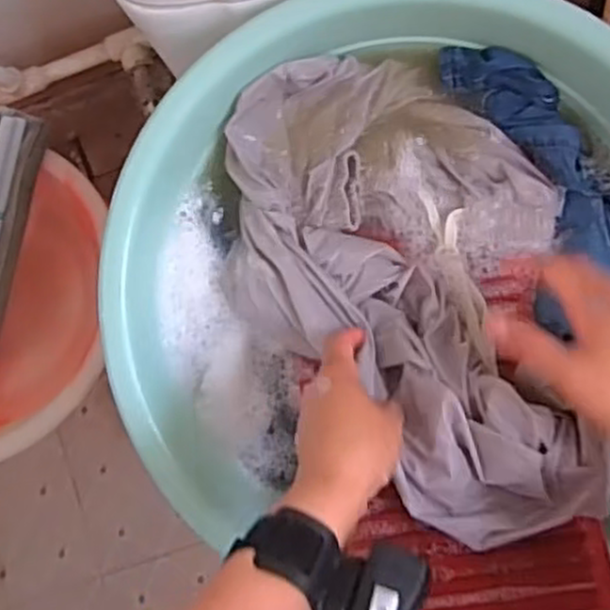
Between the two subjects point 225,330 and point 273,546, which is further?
point 225,330

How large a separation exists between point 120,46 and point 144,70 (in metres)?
0.044

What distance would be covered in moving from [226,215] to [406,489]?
0.263 meters

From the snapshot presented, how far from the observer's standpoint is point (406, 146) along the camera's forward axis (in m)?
0.632

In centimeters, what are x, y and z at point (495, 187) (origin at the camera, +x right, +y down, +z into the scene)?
(15.7, -10.0, 61.9)

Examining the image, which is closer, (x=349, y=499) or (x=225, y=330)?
(x=349, y=499)

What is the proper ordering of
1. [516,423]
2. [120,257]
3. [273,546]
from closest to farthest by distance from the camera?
[273,546], [516,423], [120,257]

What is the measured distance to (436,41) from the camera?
1.990 ft

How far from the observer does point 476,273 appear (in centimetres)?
61.3

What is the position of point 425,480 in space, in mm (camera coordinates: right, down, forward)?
(77, 107, 518)

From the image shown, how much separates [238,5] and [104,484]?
879mm

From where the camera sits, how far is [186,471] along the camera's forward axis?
2.059 feet

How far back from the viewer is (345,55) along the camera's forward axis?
616 millimetres

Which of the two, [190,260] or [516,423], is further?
[190,260]

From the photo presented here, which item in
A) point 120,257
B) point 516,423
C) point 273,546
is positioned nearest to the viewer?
point 273,546

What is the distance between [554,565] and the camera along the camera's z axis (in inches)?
21.46

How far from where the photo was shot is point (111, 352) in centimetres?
59.8

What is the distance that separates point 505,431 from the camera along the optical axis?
0.506m

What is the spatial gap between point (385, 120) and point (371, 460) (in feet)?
0.976

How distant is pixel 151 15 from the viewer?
59.3 centimetres

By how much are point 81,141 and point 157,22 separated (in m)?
0.631

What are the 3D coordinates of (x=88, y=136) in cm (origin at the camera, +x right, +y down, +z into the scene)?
(-35.4, -27.9, 118.8)

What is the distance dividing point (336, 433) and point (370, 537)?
131mm
